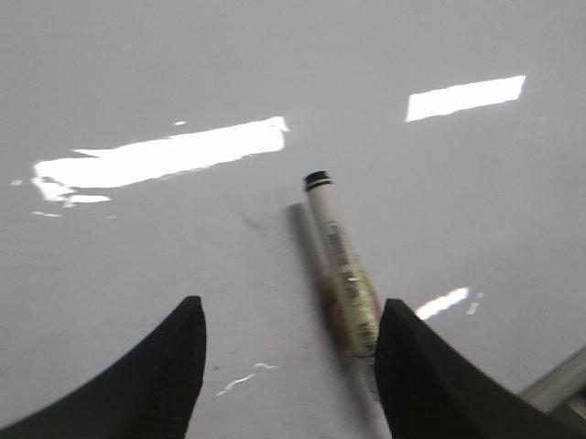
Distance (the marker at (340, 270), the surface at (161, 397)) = 15.7cm
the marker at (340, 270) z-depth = 22.9cm
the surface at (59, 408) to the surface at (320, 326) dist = 19.3cm
